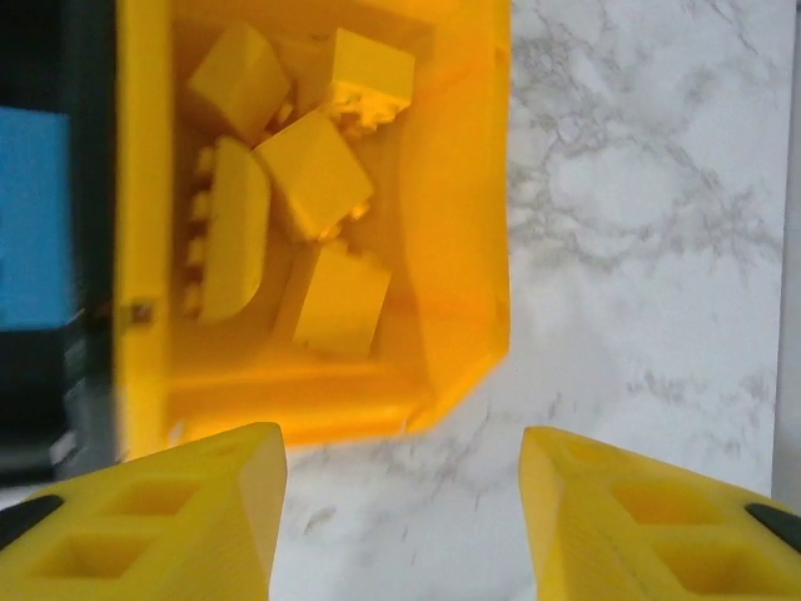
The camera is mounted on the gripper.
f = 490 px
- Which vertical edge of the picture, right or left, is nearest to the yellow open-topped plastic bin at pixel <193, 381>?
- Left.
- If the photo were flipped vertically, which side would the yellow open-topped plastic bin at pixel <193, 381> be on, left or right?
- Left.
